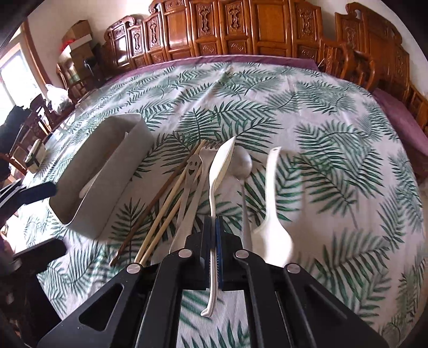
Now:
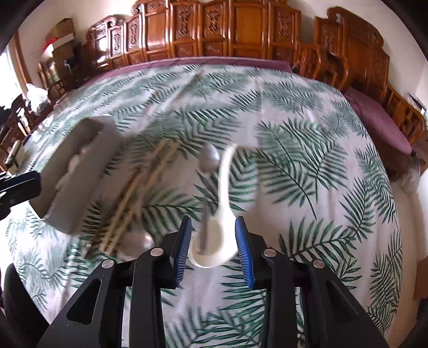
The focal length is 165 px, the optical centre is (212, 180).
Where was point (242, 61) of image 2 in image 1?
[268, 59]
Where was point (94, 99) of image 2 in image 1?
[118, 97]
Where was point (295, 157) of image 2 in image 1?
[336, 162]
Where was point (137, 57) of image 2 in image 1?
[159, 56]
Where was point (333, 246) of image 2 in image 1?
[370, 256]
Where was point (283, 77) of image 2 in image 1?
[313, 76]
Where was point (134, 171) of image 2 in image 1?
[169, 174]
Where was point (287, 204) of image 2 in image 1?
[330, 213]
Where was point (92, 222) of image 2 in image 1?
[121, 229]
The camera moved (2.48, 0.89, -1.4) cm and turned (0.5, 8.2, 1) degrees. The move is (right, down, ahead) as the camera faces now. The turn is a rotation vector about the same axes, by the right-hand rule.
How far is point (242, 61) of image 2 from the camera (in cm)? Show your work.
Same point in image 1: (268, 59)
Lens distortion: too large to triangulate
Depth by eye ≈ 81.1 cm
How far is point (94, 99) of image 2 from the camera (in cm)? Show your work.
Same point in image 1: (118, 97)
Lens distortion: too large to triangulate
Depth by eye ≈ 43.3 cm
